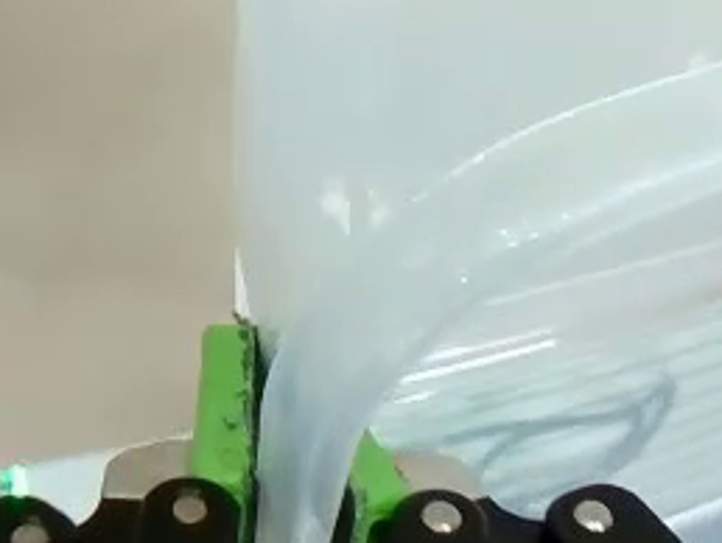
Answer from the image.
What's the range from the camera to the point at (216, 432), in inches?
Roughly 4.9 in.
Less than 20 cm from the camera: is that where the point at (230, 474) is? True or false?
True.
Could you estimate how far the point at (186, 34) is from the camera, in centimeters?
Roughly 22.7 cm.
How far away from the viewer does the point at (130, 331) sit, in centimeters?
Roughly 28.7 cm.
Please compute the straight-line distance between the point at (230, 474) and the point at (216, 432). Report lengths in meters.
Roughly 0.010 m.
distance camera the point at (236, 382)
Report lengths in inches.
Roughly 5.3 in.
